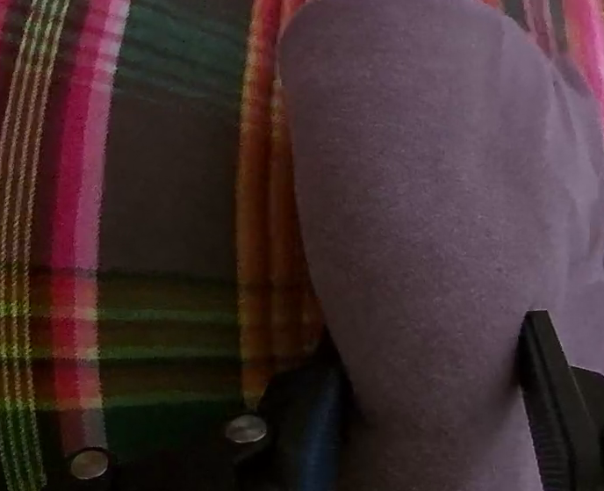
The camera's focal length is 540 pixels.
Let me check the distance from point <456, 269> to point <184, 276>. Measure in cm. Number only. 6.5
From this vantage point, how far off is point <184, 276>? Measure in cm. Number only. 13.1
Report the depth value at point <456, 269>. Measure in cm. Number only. 11.3
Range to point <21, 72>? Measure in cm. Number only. 10.7
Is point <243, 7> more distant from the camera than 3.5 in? yes
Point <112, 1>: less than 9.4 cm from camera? no
